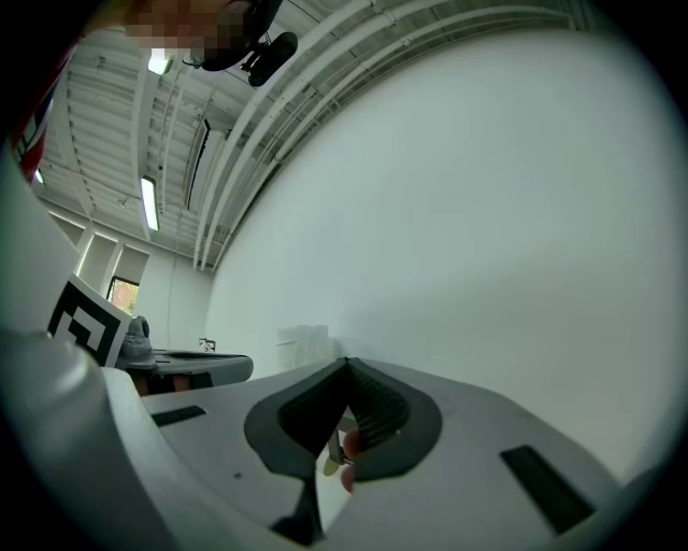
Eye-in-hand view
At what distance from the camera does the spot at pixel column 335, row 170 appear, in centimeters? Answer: 53 centimeters
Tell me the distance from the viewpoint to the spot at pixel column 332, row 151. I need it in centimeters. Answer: 63 centimeters
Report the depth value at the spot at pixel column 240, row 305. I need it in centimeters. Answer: 83 centimeters
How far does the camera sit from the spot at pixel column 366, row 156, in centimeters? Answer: 43 centimeters
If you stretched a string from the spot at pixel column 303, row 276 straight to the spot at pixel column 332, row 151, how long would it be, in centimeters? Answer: 60 centimeters
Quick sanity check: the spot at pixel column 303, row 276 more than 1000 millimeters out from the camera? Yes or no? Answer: no
